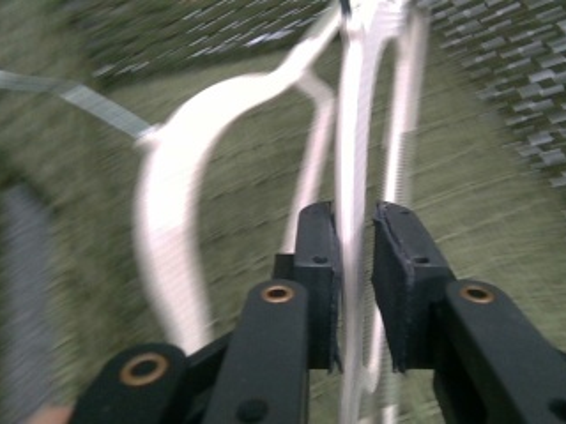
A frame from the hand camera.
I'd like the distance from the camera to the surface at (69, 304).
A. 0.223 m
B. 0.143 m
B.

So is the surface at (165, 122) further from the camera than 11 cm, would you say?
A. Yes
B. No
A.

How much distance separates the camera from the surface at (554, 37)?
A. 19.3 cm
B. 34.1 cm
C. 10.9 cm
A.

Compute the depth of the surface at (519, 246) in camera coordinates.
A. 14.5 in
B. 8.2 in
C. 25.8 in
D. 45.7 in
B.

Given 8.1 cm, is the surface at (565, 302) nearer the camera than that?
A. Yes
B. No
B.

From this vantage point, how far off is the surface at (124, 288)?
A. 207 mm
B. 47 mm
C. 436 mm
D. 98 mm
A.

